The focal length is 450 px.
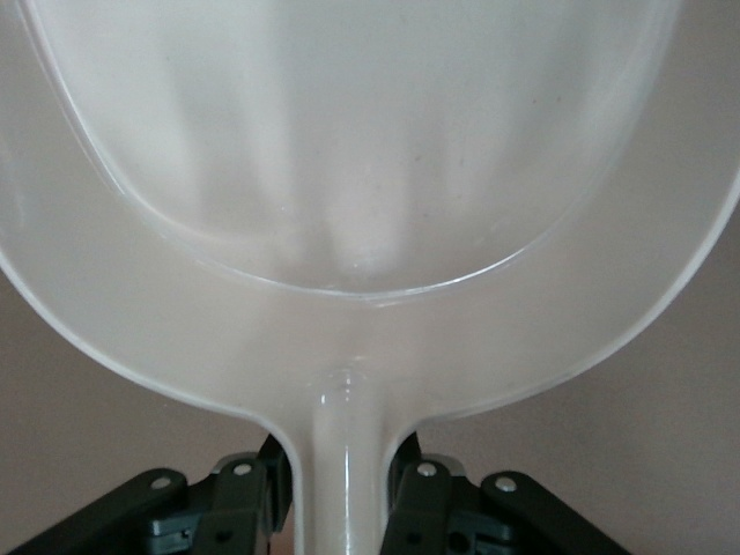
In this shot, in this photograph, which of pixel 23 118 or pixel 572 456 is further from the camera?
pixel 572 456

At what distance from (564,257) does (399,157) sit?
0.069 metres

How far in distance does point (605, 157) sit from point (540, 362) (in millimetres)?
76

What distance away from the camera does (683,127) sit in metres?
0.136

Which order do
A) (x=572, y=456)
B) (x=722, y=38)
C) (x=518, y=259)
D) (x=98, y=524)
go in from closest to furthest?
1. (x=98, y=524)
2. (x=722, y=38)
3. (x=518, y=259)
4. (x=572, y=456)

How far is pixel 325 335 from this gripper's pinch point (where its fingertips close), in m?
0.043

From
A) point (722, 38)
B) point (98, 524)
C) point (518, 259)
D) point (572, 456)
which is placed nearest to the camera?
point (98, 524)

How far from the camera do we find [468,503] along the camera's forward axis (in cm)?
11.0

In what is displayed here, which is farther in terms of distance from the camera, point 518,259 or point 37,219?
point 518,259

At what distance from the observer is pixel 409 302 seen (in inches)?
6.97

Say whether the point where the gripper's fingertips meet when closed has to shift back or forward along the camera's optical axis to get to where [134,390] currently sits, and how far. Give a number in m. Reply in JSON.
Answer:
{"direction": "forward", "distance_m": 0.045}

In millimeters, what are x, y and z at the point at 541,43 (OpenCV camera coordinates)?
(55, -79, 146)

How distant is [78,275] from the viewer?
140 mm

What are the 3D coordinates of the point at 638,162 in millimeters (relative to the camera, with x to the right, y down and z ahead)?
(88, -40, 147)

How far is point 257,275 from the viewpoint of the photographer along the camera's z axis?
0.583 feet

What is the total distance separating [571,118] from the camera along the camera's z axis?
155mm

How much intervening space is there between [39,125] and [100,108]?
1.9 cm

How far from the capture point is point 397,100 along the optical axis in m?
0.154

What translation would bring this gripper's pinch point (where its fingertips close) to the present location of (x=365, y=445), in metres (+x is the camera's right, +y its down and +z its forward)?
(0.008, -0.014, -0.032)

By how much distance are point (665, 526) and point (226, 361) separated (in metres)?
0.233

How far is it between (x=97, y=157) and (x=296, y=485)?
132 millimetres

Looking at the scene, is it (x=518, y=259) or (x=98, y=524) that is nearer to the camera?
(x=98, y=524)

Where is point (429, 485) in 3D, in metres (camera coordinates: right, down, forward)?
(0.014, 0.050, 0.110)

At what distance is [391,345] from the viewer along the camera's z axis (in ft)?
0.533

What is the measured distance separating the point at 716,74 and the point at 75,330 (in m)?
0.202

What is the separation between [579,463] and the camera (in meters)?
0.212

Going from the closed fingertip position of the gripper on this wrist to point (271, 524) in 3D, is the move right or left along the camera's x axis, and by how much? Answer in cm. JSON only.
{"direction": "left", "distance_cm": 1.9}
